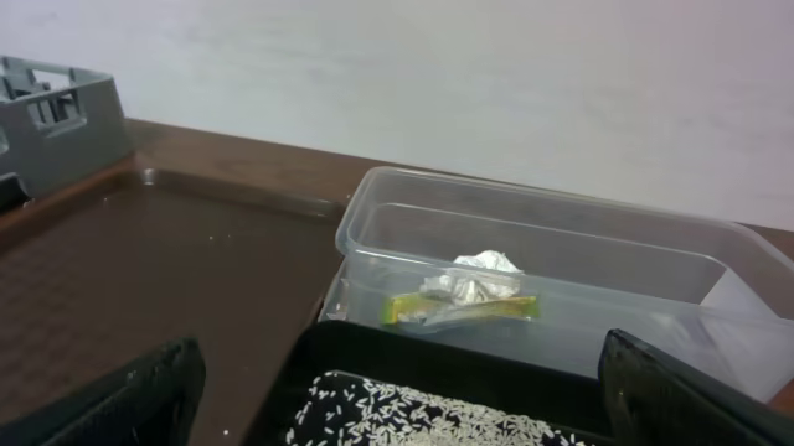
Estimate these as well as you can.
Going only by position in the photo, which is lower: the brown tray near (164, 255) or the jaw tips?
The jaw tips
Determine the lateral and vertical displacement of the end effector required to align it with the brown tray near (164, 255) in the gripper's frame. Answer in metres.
Left: 0.214 metres, then down: 0.111 metres
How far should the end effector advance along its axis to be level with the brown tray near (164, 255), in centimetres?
25.0 centimetres
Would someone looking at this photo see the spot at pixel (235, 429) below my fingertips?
Yes
